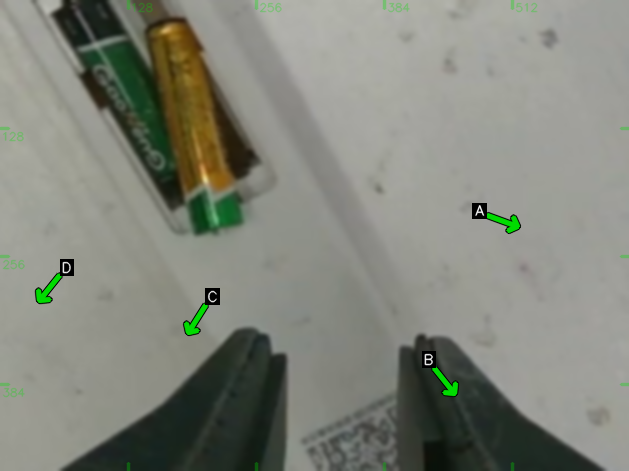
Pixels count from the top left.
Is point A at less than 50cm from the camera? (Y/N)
Y
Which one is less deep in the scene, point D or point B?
That would be point B.
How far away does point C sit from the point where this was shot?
22.9cm or so.
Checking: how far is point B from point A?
11.8cm
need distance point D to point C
Roughly 3.4cm in a straight line.
